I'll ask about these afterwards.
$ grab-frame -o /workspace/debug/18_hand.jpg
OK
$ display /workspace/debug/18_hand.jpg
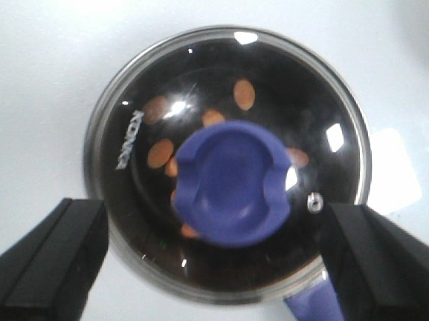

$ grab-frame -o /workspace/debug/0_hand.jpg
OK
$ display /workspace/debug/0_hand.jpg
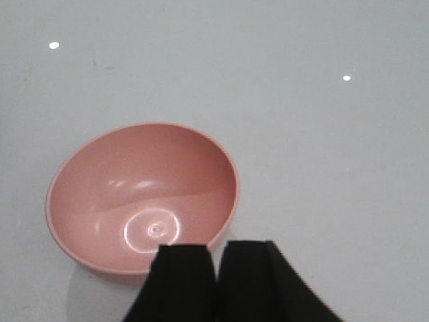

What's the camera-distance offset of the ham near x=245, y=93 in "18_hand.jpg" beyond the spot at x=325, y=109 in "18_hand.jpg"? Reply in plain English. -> My estimate is 5.9 cm.
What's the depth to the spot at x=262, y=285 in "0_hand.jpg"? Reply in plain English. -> Maybe 9.4 cm.
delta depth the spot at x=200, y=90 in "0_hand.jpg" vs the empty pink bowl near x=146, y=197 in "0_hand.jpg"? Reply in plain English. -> 11.7 cm farther.
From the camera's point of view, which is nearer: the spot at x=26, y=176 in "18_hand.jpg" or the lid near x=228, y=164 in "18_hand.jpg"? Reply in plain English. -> The lid near x=228, y=164 in "18_hand.jpg" is nearer.
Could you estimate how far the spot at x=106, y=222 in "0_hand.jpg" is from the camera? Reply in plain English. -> Looks like 35.2 cm.
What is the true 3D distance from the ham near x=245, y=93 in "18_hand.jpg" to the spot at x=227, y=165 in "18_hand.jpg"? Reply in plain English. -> Straight line: 13.5 cm.
